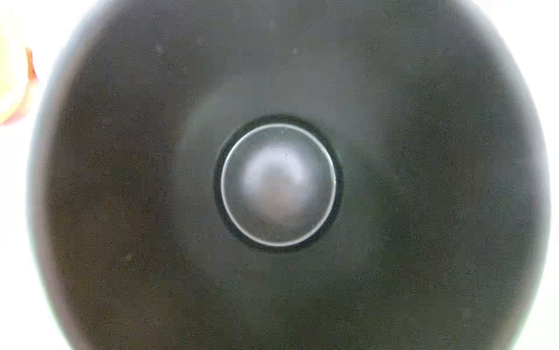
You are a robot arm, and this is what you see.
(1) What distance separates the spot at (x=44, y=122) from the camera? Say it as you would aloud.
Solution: six centimetres
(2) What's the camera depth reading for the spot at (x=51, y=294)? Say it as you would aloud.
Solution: six centimetres
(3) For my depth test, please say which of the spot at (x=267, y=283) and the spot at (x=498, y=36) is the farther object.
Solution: the spot at (x=267, y=283)
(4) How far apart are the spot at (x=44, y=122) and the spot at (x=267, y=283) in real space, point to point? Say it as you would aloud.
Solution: eleven centimetres
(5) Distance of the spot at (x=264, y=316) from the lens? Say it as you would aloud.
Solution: seven centimetres
